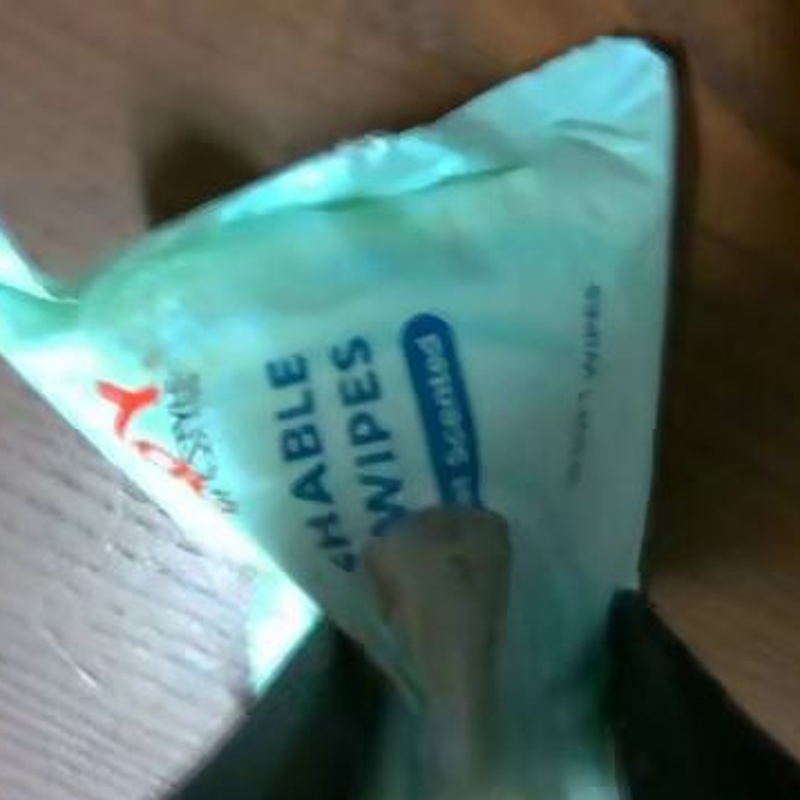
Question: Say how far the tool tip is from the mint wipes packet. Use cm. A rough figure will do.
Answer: 5 cm

